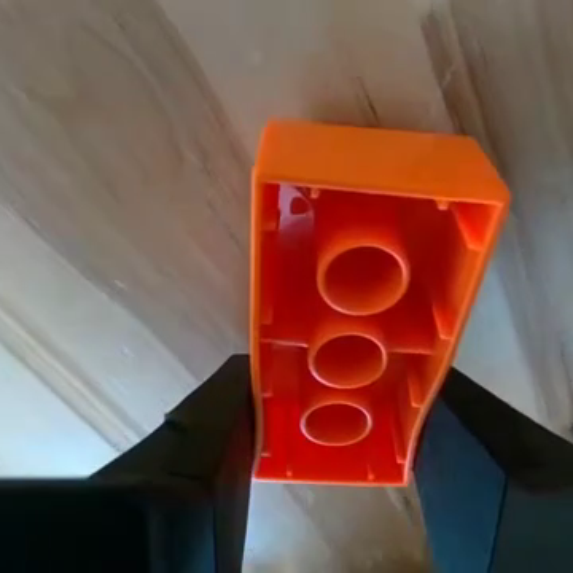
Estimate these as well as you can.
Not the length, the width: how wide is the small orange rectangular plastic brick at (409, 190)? Around 1.2 inches.
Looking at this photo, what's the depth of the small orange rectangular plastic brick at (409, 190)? Around 2.6 inches.
